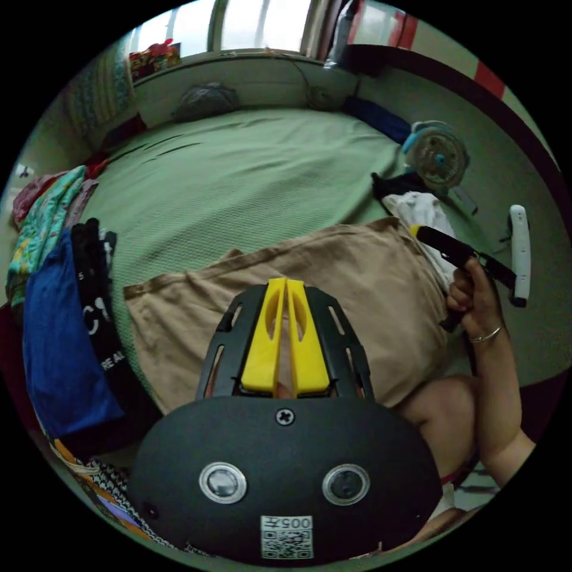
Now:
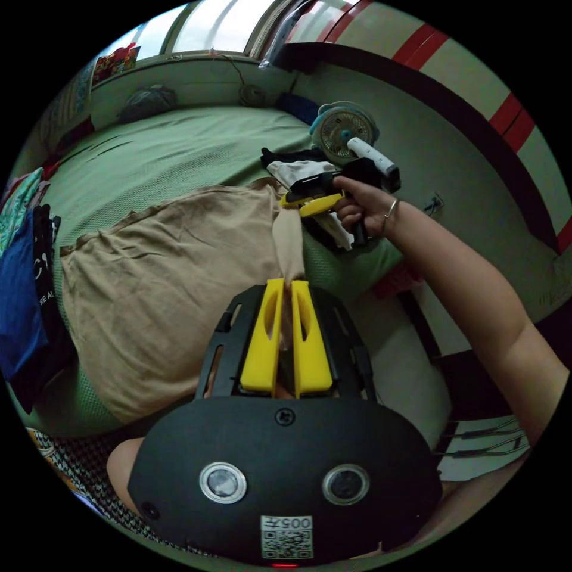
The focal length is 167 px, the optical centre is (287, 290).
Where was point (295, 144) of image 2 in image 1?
[391, 164]
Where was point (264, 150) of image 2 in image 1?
[374, 176]
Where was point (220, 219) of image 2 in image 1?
[353, 273]
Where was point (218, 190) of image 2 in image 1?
[345, 232]
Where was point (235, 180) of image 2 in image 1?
[354, 216]
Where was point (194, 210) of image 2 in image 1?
[322, 258]
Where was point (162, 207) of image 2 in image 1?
[281, 251]
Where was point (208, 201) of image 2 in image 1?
[336, 247]
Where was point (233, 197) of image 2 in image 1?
[359, 241]
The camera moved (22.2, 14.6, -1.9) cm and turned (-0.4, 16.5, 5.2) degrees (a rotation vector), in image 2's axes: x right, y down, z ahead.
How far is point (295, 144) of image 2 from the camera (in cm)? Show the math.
In image 1: (391, 164)
Lens distortion: too large to triangulate
Depth: about 72.1 cm
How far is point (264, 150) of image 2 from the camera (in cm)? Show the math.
In image 1: (374, 176)
Lens distortion: too large to triangulate
Depth: about 54.5 cm
